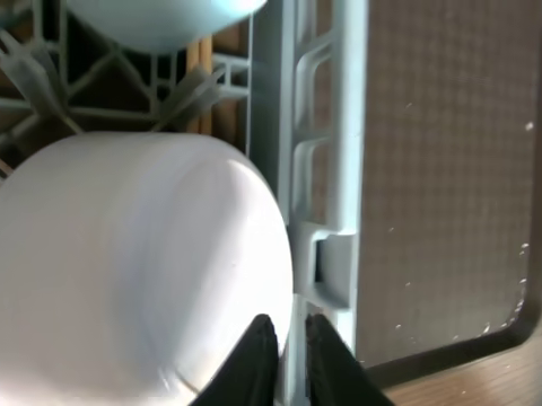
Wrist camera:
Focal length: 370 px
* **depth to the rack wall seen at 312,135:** 16.1 centimeters
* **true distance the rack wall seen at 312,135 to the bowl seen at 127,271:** 9.9 centimeters
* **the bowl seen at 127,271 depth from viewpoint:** 9.3 centimeters
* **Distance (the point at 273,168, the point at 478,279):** 25.2 centimeters
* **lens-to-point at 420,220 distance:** 29.1 centimeters
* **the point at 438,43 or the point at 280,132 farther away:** the point at 438,43
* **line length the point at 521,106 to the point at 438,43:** 12.1 centimeters
